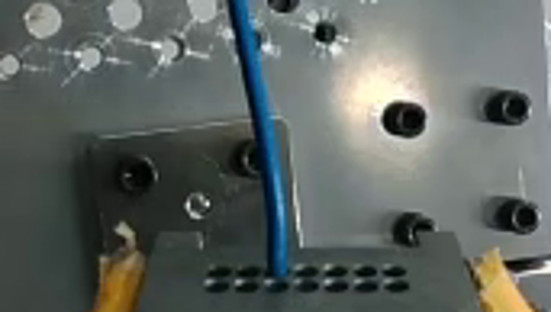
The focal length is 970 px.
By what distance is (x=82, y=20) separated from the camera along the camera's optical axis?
0.788ft

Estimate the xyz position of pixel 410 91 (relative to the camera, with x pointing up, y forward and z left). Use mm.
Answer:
(17, 259, -36)

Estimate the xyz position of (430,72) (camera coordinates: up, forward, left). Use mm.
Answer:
(22, 259, -41)

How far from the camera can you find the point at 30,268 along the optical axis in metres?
0.24

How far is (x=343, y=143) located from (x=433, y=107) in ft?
0.09

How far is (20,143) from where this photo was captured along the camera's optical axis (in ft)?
0.79

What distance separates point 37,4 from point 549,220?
0.485 ft

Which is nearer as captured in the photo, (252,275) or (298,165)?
(252,275)

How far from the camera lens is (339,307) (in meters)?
0.11

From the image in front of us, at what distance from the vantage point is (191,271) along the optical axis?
0.12 meters

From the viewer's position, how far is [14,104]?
0.784ft

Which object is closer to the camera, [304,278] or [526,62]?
[304,278]

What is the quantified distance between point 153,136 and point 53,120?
0.03m

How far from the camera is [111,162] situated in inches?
9.50

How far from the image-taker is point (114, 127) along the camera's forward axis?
244 millimetres

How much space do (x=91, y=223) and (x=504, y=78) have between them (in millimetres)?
116

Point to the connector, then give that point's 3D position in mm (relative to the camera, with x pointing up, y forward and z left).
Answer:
(304, 307), at (-18, 113, -3)

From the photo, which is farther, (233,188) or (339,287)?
(233,188)
